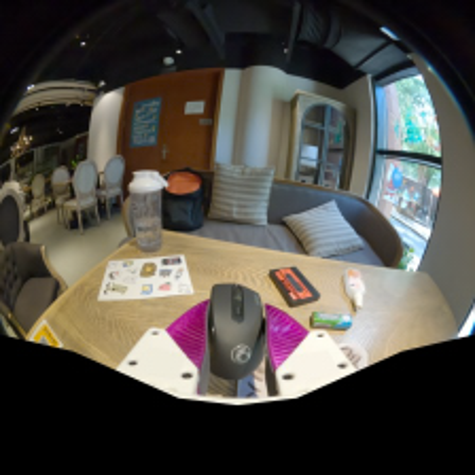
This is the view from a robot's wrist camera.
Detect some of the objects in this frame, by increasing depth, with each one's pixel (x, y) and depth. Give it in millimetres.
- green battery: [319, 319], 302 mm
- white glue bottle: [355, 287], 382 mm
- sticker sheet: [160, 276], 402 mm
- clear plastic water bottle: [145, 189], 403 mm
- black and red cassette tape: [291, 283], 405 mm
- grey sofa: [384, 247], 991 mm
- striped pillow: [323, 232], 1107 mm
- black bag: [183, 198], 1171 mm
- striped pillow: [240, 194], 1297 mm
- wooden display cabinet: [323, 130], 1870 mm
- white chair: [111, 187], 2487 mm

